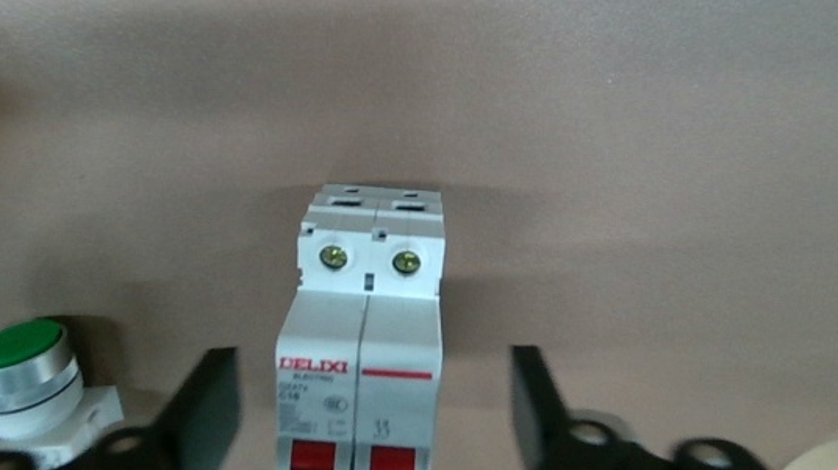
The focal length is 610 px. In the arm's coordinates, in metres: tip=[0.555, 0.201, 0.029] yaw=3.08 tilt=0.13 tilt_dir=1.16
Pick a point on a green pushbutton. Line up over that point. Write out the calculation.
Green pushbutton: at (22, 375)
Spot straight below the gripper: (373, 369)
Error right in the picture ≈ -0.107 m
Error up in the picture ≈ -0.010 m
Picture right, in the arm's axes = (cos(yaw), sin(yaw)) = (cos(3.08), sin(3.08)) = (-0.998, 0.062)
Picture up, in the arm's axes = (-sin(yaw), cos(yaw)) = (-0.062, -0.998)
Move = error right × picture right + error up × picture up = -0.107 × (-0.998, 0.062) + (-0.010) × (-0.062, -0.998) = (0.107, 0.003) m
Goal = tip + move = (0.555, 0.201) + (0.107, 0.003) = (0.662, 0.204) m
Length of the move = √(0.107² + 0.003²) = 0.107 m
Lined up before moving (within 0.02 m)? 0.107 ≥ 0.02, so no
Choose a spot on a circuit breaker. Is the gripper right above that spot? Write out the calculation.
Circuit breaker: at (368, 358)
Spot straight below the gripper: (373, 369)
Error right in the picture ≈ 0.002 m
Error up in the picture ≈ 0.021 m
Picture right, in the arm's axes = (cos(yaw), sin(yaw)) = (cos(3.08), sin(3.08)) = (-0.998, 0.062)
Picture up, in the arm's axes = (-sin(yaw), cos(yaw)) = (-0.062, -0.998)
Move = error right × picture right + error up × picture up = 0.002 × (-0.998, 0.062) + 0.021 × (-0.062, -0.998) = (-0.003, -0.021) m
Goal = tip + move = (0.555, 0.201) + (-0.003, -0.021) = (0.552, 0.180) m
Length of the move = √((-0.003)² + (-0.021)²) = 0.021 m
Lined up (within 0.02 m)? 0.021 ≥ 0.02, so no
